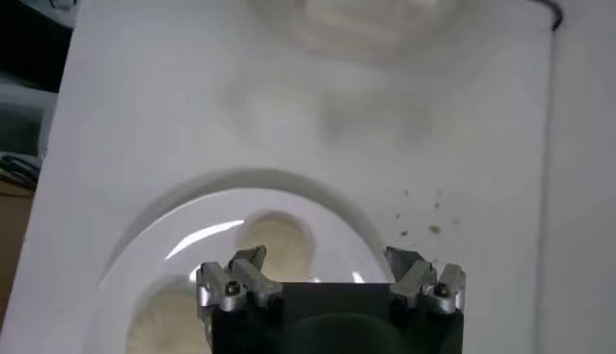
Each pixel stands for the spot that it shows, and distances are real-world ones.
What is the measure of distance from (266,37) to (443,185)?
26.2cm

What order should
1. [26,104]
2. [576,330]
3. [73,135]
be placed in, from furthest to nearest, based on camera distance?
1. [26,104]
2. [576,330]
3. [73,135]

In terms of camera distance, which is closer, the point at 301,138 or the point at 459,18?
the point at 301,138

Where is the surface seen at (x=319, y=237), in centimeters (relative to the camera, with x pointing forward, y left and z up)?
(33.5, -0.8, -5.9)

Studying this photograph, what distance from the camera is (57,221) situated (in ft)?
1.023

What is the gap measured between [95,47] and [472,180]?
441mm

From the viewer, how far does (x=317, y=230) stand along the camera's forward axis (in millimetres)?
335

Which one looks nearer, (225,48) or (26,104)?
(225,48)

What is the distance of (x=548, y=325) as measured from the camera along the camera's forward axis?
0.378m

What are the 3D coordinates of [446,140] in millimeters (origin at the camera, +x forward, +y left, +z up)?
(372, -157, 47)

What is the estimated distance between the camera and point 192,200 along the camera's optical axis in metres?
0.314

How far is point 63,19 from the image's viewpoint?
0.852m

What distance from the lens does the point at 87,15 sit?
337mm

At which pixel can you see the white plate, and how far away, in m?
(318, 208), 0.334 m

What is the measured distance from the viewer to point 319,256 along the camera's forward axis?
0.334 meters

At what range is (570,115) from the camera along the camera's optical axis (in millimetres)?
402

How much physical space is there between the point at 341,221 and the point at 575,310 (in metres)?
0.311

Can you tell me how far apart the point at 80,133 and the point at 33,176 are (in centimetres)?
68.6
